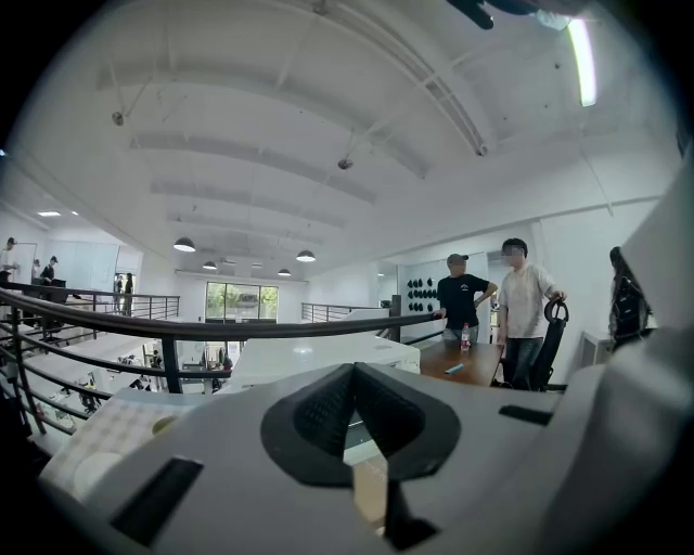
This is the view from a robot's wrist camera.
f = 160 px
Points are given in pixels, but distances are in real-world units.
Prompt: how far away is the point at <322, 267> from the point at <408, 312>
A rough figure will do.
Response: 3.3 m.

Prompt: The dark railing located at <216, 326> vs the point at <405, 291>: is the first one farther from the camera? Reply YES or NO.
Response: NO.

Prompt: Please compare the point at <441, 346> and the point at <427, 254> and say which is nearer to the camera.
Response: The point at <441, 346>.

